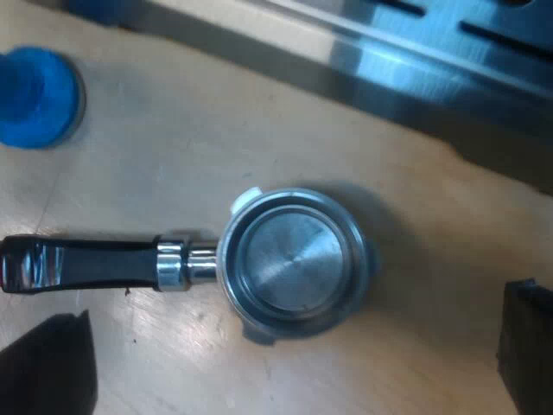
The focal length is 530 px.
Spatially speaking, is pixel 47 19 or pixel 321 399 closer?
pixel 321 399

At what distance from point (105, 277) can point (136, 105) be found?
8.6 cm

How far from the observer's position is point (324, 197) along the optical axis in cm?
21.7

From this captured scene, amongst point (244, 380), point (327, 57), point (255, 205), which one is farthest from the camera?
point (244, 380)

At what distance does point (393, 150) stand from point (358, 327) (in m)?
0.082

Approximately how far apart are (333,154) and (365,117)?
2.2 centimetres

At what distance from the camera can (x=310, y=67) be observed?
20.1cm

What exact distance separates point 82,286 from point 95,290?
0.074 feet

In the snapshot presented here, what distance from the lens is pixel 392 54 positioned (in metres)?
0.189

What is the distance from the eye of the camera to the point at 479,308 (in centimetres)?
23.3

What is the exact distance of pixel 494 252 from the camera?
23.3 centimetres

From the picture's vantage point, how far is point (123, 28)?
0.861ft

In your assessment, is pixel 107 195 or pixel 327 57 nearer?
pixel 327 57

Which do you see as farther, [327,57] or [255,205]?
[255,205]

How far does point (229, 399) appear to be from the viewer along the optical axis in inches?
9.67

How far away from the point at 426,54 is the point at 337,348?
0.431 feet

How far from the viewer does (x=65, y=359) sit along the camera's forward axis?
90 mm

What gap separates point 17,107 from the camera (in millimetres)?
238

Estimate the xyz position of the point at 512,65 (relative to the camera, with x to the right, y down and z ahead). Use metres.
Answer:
(0.078, -0.052, 0.182)

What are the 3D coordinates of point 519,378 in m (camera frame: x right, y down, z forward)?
(0.043, 0.030, 0.098)

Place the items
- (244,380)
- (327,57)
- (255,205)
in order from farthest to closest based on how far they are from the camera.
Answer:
(244,380), (255,205), (327,57)

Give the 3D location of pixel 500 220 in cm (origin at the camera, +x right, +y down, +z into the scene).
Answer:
(9.5, 0.1, 23.4)
